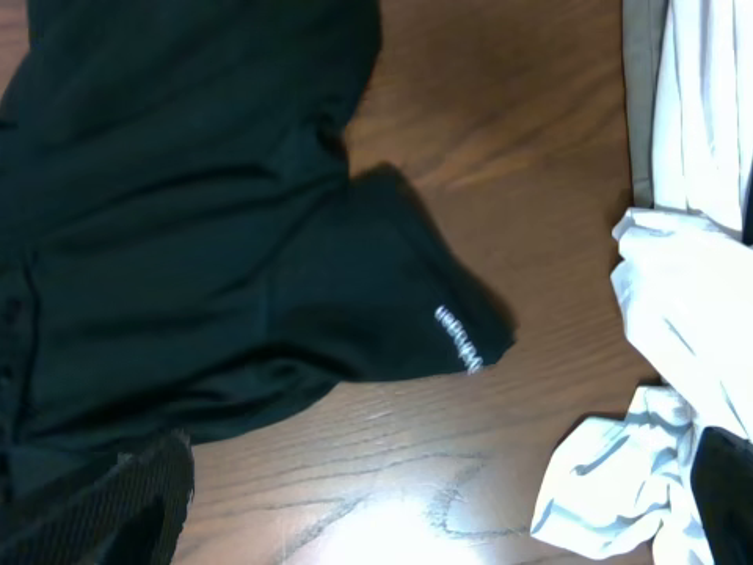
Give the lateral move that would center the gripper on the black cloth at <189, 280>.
Approximately 17.5 cm to the left.

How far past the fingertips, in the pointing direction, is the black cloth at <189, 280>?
Close to 24.4 cm.

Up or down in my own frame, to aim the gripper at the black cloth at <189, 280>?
You'd move down.

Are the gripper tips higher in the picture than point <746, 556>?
Yes.

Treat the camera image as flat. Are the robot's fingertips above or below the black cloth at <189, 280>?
In the camera image, the robot's fingertips are below the black cloth at <189, 280>.

